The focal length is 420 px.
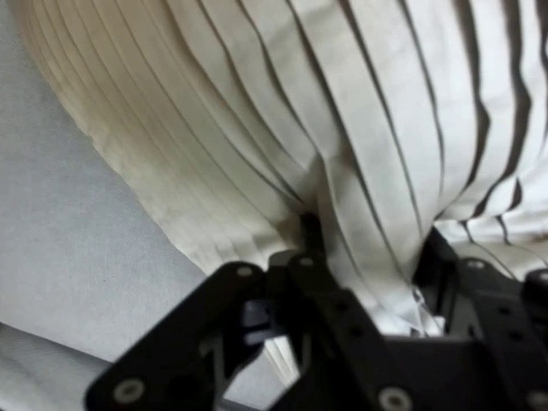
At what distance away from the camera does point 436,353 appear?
9.1cm

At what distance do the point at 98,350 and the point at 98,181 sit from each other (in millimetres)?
252

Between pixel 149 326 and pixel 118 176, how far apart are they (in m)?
0.184

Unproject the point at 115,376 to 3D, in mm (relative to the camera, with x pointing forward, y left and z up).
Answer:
(82, 31, -33)

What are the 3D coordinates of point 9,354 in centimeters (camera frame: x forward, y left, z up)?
(54.2, 33.6, -19.1)

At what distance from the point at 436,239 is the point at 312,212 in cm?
4.7

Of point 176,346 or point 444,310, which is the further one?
point 444,310

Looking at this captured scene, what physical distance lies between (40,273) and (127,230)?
15.3 cm

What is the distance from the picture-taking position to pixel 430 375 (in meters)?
0.084

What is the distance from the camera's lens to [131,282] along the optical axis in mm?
440

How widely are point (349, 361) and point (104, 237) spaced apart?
38.5cm

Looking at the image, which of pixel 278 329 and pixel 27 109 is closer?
pixel 278 329

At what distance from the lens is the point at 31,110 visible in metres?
0.365

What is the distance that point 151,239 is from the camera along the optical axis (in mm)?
403

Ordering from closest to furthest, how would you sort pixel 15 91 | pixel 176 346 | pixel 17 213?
pixel 176 346 → pixel 15 91 → pixel 17 213

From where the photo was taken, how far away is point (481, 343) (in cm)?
9.1

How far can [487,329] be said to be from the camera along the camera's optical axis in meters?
0.090

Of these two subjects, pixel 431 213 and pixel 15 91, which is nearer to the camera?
pixel 431 213

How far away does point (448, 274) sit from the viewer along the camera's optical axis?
13.0 centimetres

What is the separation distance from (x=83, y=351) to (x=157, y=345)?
1.709ft

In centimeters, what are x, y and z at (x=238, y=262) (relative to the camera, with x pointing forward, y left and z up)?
(12.1, 1.0, -1.7)

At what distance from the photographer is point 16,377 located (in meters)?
0.526

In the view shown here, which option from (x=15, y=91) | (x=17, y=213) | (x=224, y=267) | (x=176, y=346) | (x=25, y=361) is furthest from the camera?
(x=25, y=361)
